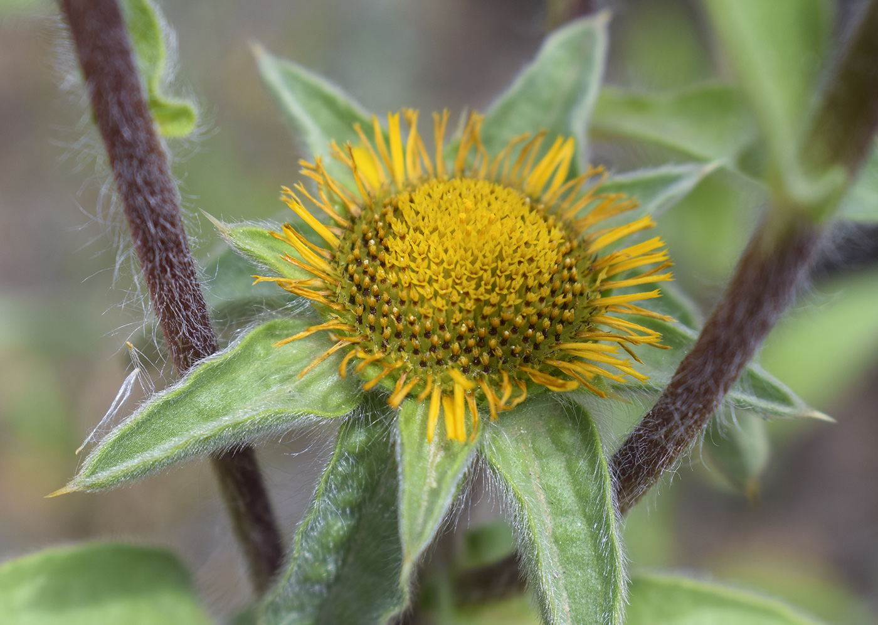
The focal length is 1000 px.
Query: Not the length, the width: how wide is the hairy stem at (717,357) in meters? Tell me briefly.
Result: 0.003 m wide.
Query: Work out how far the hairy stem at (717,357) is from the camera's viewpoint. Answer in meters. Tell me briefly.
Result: Maybe 0.057 m.
